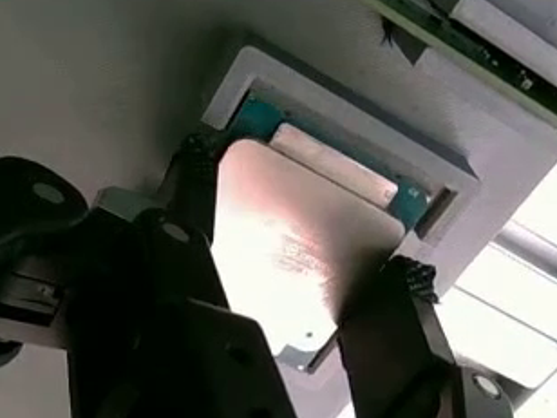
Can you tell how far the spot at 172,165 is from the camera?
approx. 0.144m

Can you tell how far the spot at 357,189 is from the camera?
approx. 0.149m

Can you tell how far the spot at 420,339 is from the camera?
approx. 0.128m

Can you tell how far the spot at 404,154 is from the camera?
approx. 0.149m

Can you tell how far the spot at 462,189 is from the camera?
approx. 0.152m

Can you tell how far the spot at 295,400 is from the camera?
approx. 0.190m

